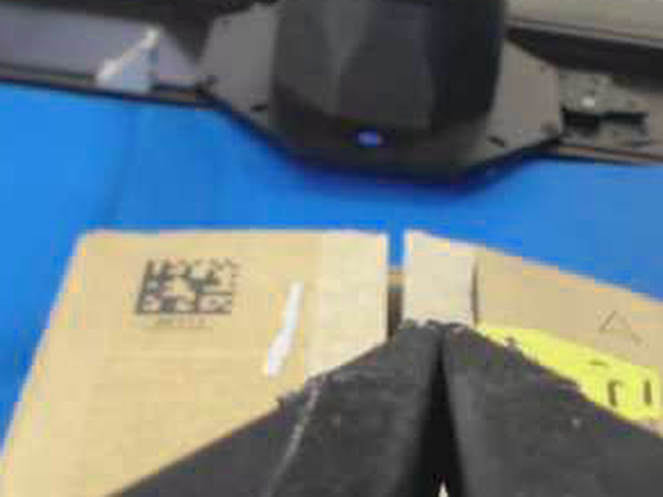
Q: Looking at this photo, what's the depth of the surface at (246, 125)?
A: 81.7cm
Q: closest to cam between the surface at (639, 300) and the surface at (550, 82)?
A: the surface at (639, 300)
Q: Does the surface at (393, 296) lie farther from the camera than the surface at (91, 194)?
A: nope
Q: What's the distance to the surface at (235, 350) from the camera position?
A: 44.7cm
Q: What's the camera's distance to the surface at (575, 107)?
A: 86.5cm
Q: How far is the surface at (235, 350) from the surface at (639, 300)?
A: 15.1cm
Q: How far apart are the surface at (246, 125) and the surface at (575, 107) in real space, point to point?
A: 19.6cm
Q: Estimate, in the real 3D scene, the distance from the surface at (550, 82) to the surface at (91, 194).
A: 28.9cm
